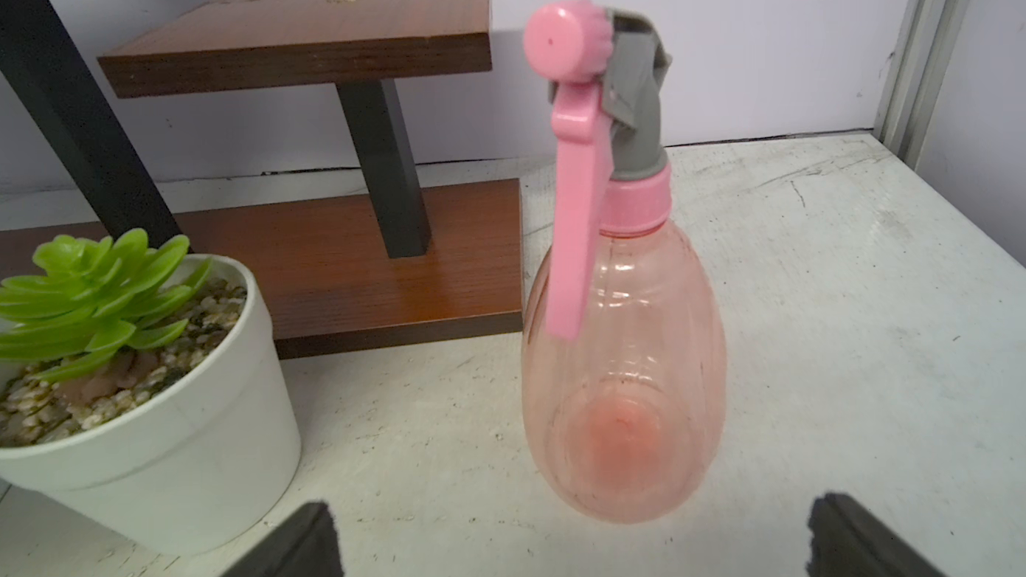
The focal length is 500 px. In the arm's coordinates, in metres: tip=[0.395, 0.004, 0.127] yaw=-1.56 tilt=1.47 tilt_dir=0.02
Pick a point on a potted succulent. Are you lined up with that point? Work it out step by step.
Potted succulent: at (130, 415)
Going straight down, the gripper lands: below the image
Gap right in the image ≈ -0.139 m
Gap up in the image ≈ 0.049 m
Image right, in the arm's axes = (cos(yaw), sin(yaw)) = (cos(-1.56), sin(-1.56)) = (0.011, -1.000)
Image up, in the arm's axes = (-sin(yaw), cos(yaw)) = (1.000, 0.011)
Move = gap right × image right + gap up × image up = -0.139 × (0.011, -1.000) + 0.049 × (1.000, 0.011) = (0.047, 0.140) m
Goal = tip + move = (0.395, 0.004) + (0.047, 0.140) = (0.442, 0.144) m
Length of the move = √(0.047² + 0.140²) = 0.148 m
Lined up (within 0.02 m)? 0.148 ≥ 0.02, so no
